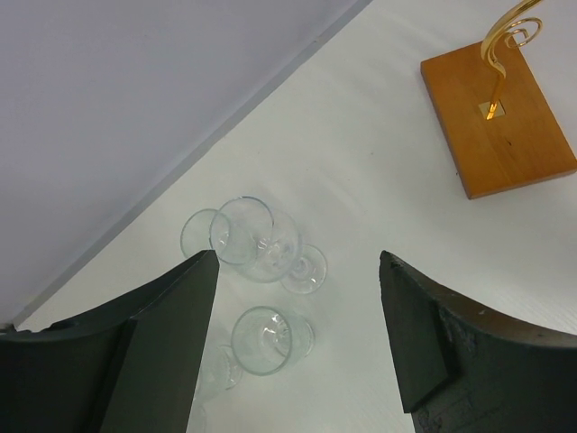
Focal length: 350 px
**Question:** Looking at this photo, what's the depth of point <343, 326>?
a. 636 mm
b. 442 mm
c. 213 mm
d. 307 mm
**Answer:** b

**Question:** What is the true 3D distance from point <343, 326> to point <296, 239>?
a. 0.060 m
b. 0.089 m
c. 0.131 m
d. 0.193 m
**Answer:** c

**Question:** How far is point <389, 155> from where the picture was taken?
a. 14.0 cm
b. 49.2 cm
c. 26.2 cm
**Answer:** b

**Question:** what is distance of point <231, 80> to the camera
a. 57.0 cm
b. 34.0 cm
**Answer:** a

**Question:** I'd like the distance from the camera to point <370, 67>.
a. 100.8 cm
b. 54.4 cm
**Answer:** b

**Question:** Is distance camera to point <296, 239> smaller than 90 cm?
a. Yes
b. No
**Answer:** a

